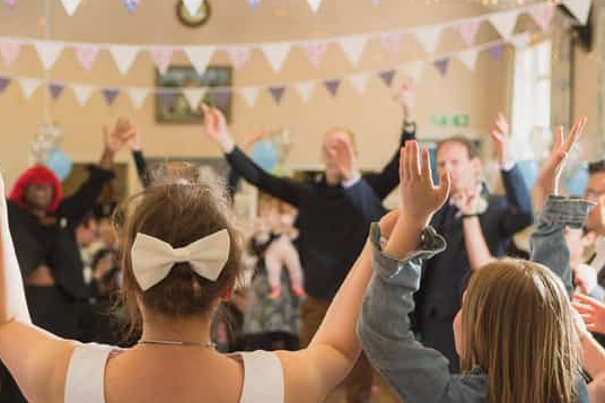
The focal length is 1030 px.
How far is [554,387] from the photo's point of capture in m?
1.81

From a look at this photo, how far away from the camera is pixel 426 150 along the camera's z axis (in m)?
1.42

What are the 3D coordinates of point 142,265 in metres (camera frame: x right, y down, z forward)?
(-0.21, 0.08, 1.35)

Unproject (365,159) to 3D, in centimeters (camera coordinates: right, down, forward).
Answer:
(74, -50, 1268)

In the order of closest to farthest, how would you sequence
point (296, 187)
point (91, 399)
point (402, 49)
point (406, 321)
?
point (91, 399), point (406, 321), point (296, 187), point (402, 49)

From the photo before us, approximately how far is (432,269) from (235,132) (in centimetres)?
849

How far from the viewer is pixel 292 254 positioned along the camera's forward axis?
6.86 m

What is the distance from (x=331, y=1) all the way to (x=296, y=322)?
657 cm

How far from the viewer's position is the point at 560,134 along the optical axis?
2170mm

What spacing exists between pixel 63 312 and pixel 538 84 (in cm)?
873

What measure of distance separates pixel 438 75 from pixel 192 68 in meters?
2.98

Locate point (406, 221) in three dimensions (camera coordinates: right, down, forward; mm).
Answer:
(146, 29, 1482)

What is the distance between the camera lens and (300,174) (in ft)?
40.3

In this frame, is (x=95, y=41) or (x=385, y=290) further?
(x=95, y=41)

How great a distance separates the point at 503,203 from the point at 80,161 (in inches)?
353

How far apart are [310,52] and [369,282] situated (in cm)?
695

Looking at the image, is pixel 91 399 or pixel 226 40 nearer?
pixel 91 399

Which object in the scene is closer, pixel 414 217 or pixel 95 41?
pixel 414 217

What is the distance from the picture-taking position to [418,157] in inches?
56.2

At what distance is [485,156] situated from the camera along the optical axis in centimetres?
1257

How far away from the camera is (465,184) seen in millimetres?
4002

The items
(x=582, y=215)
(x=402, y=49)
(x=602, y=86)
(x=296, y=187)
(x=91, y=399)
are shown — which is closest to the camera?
(x=91, y=399)

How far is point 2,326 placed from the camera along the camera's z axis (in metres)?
1.52
